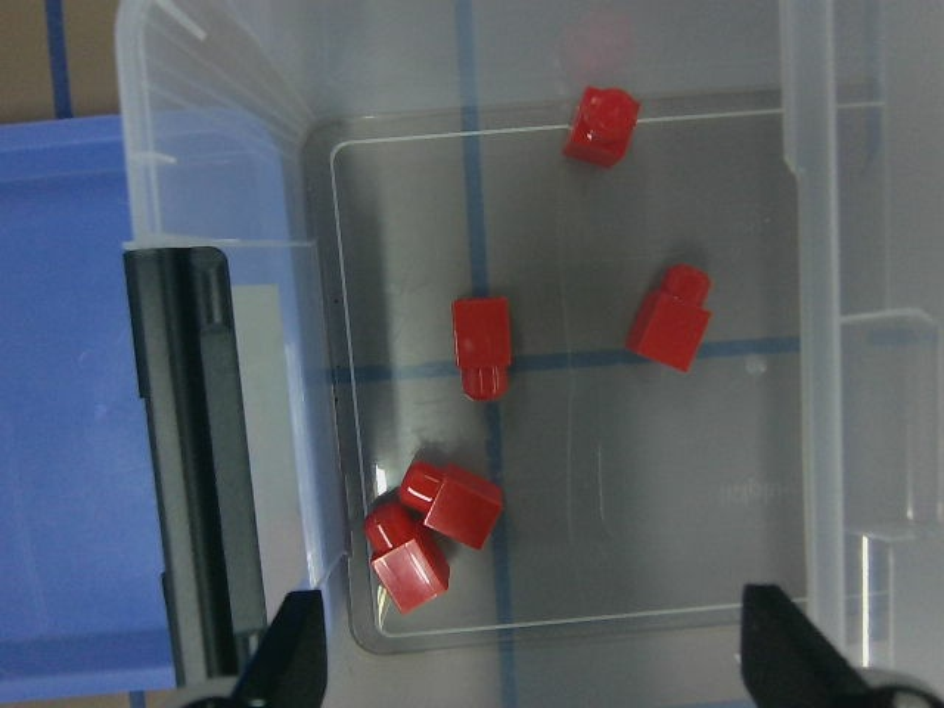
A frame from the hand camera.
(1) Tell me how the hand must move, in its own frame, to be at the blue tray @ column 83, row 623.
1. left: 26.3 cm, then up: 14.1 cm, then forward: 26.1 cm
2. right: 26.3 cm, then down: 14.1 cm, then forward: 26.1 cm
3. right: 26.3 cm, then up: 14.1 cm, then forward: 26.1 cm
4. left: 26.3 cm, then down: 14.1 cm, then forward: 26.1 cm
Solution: 4.
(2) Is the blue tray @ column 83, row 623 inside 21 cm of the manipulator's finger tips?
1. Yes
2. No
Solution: 2.
